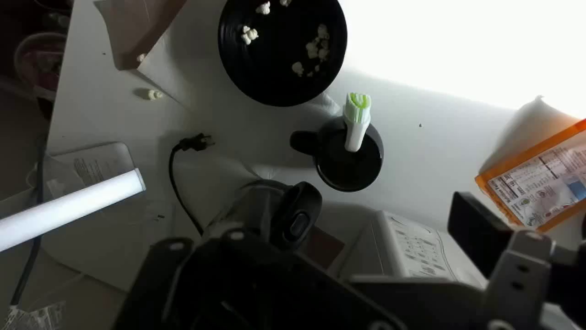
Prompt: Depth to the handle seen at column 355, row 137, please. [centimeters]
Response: 42.6

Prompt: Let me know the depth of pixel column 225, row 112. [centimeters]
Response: 55.6

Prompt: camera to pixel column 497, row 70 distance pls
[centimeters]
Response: 49.4

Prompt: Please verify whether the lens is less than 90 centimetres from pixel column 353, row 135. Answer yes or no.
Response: Yes.

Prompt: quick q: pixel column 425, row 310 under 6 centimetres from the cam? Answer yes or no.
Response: No.

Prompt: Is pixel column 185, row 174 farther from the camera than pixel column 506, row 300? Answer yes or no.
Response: Yes.

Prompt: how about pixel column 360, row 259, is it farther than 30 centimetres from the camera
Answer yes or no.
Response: Yes.

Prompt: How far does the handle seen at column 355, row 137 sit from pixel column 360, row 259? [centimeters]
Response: 21.7

